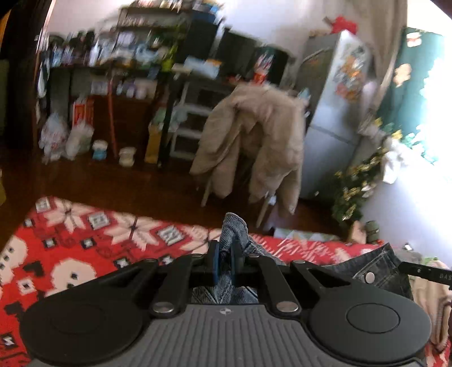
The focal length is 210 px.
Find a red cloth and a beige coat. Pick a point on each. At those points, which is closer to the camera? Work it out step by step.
Red cloth: at (66, 244), depth ≈ 24.9 cm
Beige coat: at (261, 121), depth ≈ 91.5 cm
Compare the depths: 24.9 < 91.5
Answer: red cloth
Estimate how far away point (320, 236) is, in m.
1.326
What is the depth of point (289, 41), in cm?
144.3
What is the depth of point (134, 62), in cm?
115.4
